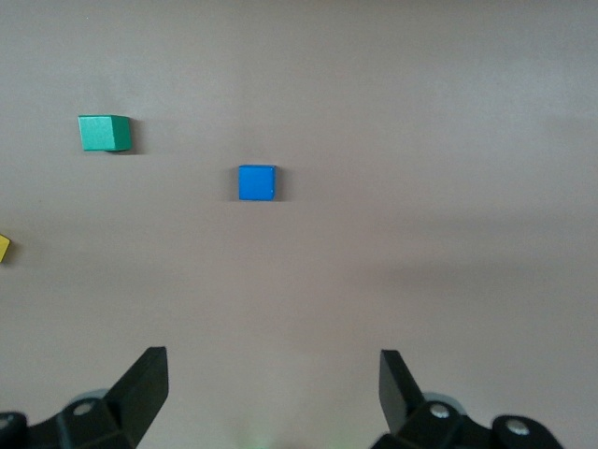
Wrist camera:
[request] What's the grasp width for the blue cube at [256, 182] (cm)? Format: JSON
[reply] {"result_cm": 5.5}
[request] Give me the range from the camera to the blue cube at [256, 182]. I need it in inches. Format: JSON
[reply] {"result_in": 21.0}
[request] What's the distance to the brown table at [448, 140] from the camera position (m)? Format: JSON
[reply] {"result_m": 0.556}
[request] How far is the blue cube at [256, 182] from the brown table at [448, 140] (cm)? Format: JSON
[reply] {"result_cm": 30.2}
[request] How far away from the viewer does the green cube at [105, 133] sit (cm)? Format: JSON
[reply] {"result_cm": 51.0}
